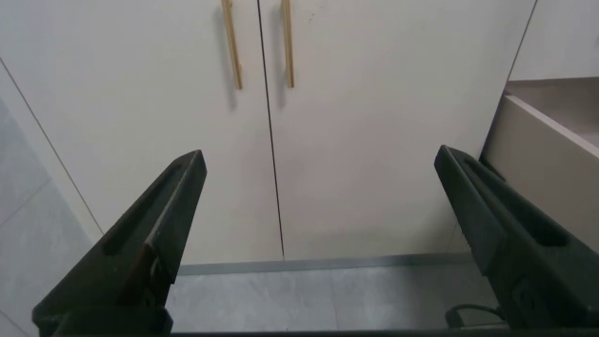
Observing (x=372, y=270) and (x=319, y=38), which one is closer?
(x=319, y=38)

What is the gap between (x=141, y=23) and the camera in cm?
42.2

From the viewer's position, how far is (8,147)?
48.4 centimetres

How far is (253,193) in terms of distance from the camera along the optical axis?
623 mm

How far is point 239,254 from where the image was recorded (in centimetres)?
73.4

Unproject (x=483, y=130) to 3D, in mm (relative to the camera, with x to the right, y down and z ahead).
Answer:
(338, -69, 567)

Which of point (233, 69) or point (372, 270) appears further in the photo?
point (372, 270)

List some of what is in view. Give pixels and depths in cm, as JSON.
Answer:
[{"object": "cabinet doors", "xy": [267, 130], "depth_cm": 53.8}]

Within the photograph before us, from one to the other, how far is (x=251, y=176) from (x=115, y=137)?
0.796 feet

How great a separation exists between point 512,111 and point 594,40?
5.77 inches

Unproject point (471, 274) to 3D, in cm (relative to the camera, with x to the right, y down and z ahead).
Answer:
(47.2, 29.1, 83.8)

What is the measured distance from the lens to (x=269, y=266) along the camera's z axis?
847mm

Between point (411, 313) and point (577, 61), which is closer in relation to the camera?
point (577, 61)

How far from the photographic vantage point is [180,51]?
1.471 ft

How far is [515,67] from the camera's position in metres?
0.498

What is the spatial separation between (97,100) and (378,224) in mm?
589

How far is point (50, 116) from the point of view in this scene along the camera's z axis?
49.2 centimetres

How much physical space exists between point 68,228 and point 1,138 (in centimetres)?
21.0
